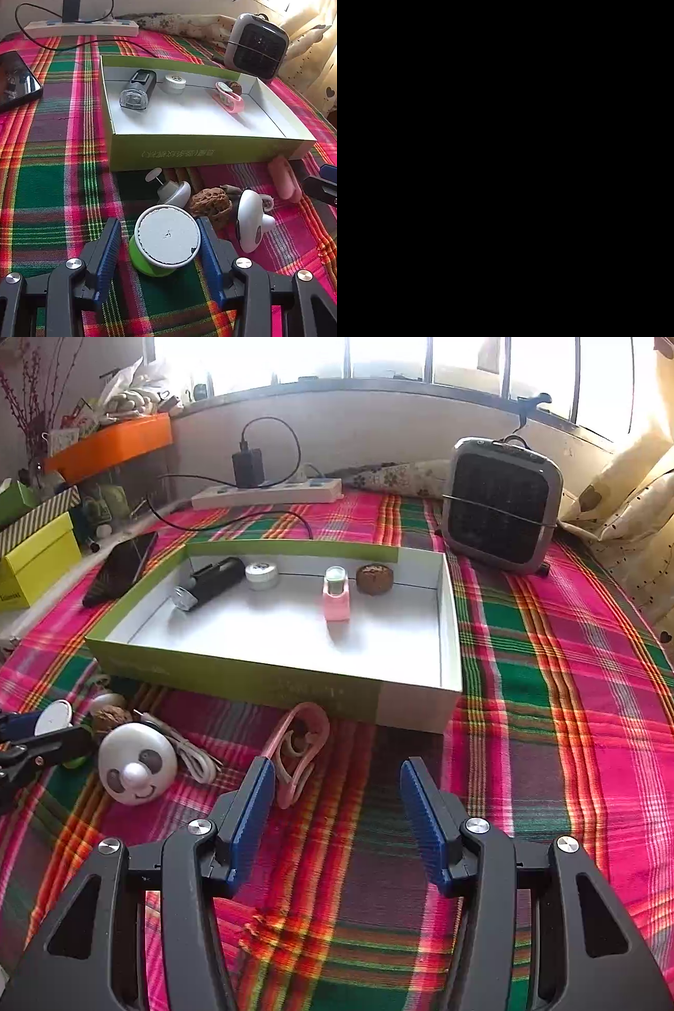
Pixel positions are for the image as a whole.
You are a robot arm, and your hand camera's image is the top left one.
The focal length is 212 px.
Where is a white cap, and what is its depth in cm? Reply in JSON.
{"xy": [174, 83], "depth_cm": 23.3}
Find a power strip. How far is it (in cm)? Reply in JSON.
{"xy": [82, 28], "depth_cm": 35.5}
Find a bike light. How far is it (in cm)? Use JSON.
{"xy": [135, 92], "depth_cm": 19.6}
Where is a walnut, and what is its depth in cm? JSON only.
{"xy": [210, 202], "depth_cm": 12.5}
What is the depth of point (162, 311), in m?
0.101
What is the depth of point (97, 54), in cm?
29.8
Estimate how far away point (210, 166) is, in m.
0.183
